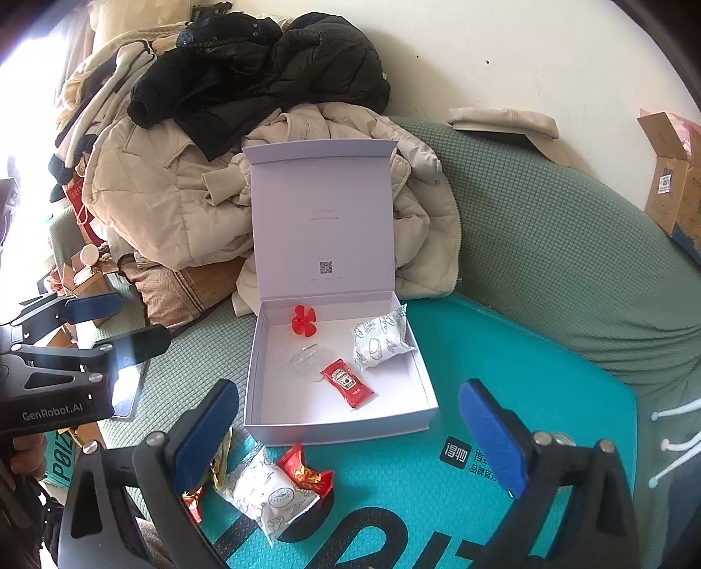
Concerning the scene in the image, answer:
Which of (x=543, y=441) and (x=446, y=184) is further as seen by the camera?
(x=446, y=184)

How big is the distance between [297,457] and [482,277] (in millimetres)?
466

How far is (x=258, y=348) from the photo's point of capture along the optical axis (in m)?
0.365

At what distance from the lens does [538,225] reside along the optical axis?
14.87 inches

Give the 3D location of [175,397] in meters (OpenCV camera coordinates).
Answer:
(-0.264, 0.145, 0.332)

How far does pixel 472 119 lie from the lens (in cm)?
32.9

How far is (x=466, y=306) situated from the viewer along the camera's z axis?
1.633ft

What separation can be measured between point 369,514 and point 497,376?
285 mm

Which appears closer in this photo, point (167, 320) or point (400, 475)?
point (400, 475)

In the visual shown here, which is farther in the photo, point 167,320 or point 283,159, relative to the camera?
point 167,320

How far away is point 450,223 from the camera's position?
48.5 cm

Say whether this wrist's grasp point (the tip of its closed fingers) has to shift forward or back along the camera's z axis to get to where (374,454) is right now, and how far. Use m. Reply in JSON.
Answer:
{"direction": "forward", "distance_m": 0.163}

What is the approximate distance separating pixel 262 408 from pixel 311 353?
11.4cm

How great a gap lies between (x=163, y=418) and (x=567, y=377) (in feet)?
2.224

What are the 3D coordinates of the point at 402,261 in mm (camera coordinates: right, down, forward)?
(91, -68, 441)

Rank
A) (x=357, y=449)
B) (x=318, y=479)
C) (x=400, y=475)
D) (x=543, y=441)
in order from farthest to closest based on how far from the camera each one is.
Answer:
(x=357, y=449), (x=400, y=475), (x=318, y=479), (x=543, y=441)

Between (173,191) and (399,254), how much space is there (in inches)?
15.82

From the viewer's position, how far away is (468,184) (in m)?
0.433

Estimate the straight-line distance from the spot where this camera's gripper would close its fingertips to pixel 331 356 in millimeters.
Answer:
279

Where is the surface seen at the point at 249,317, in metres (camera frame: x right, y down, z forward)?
(-0.180, 0.026, 0.467)

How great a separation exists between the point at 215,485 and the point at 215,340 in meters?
0.260

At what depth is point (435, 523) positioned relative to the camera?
219 mm

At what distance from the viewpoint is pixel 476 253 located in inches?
19.27

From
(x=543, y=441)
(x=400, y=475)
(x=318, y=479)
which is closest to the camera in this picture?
(x=543, y=441)

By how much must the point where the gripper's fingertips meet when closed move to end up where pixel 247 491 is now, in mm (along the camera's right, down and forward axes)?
(-106, 161, 88)

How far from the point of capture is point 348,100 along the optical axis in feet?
1.539

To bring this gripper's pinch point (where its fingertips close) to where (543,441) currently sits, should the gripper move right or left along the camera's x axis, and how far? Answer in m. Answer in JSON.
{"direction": "right", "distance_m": 0.061}
